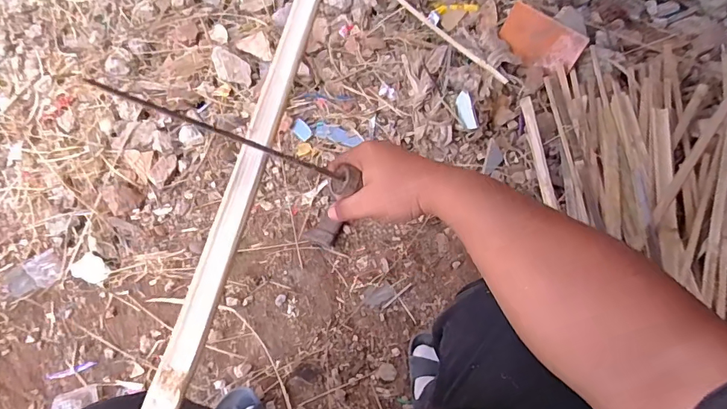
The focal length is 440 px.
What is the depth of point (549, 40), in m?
1.028
